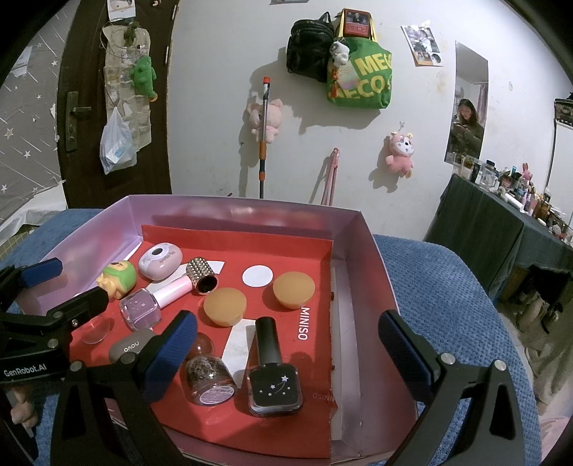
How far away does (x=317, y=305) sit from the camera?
19.9 cm

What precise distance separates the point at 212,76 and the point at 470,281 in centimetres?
143.2

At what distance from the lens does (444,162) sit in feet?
3.341

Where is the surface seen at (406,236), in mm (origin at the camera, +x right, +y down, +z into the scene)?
(806, -86, 1324)

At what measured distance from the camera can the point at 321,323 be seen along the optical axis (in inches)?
7.20

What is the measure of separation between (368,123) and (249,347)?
1.221m

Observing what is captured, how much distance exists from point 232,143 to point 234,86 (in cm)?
35.4

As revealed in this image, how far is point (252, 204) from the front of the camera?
240 millimetres

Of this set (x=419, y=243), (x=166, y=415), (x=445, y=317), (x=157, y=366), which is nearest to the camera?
(x=157, y=366)

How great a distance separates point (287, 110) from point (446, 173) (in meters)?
1.036

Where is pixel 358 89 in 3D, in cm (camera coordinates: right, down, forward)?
(33.3, -74.0, 78.8)

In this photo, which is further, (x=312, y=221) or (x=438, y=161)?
(x=438, y=161)

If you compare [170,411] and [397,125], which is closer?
[170,411]

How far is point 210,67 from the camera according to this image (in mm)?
889

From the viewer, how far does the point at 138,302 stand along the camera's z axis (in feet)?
0.529

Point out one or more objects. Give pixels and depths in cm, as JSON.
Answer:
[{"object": "black nail polish bottle", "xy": [273, 373], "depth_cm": 12.4}, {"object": "glitter bottle", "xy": [210, 382], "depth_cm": 10.9}, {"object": "red card", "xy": [315, 423], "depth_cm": 11.1}, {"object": "pink-walled box", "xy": [376, 262], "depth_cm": 16.1}]

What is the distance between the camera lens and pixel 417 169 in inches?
42.57

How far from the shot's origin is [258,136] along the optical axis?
101.8 centimetres
